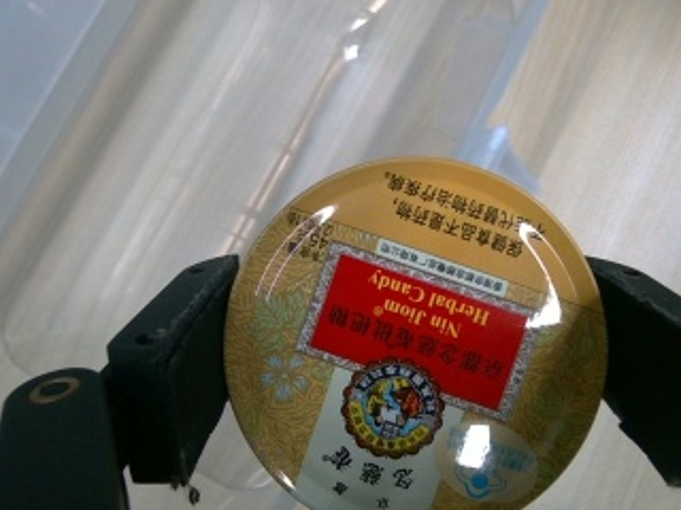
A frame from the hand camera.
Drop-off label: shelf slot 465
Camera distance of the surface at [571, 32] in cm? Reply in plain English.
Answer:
24.2 centimeters or so.
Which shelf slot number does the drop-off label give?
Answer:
Slot 465
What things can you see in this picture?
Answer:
a round tin, a clear plastic container, black gripper fingers
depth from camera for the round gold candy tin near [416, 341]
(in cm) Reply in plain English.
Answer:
It's roughly 7.9 centimeters from the lens.
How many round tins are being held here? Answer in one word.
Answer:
One
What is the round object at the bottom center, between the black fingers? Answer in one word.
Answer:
Tin
